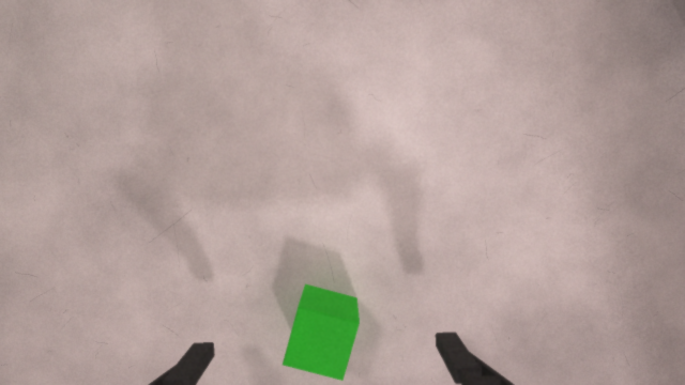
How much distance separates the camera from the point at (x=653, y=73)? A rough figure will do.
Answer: 6 in.
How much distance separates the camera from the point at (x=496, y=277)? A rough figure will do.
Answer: 7 in.
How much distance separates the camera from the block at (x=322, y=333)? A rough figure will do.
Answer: 6 in.
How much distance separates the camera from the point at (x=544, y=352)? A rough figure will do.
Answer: 7 in.
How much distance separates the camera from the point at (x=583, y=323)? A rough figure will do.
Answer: 7 in.
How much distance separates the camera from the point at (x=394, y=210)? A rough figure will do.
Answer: 7 in.
